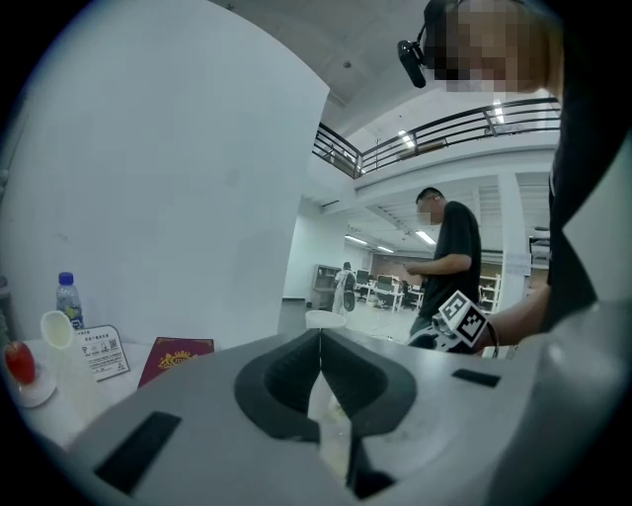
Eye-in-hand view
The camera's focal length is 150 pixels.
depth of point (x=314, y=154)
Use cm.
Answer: 229.0 centimetres.
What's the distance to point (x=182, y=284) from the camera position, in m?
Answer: 0.323 metres.
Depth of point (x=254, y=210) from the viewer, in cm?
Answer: 43.4 centimetres.
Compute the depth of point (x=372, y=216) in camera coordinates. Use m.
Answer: 3.545 metres.
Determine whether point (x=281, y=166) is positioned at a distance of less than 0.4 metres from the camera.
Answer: No.
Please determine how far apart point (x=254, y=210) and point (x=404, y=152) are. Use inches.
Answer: 120.3 inches.
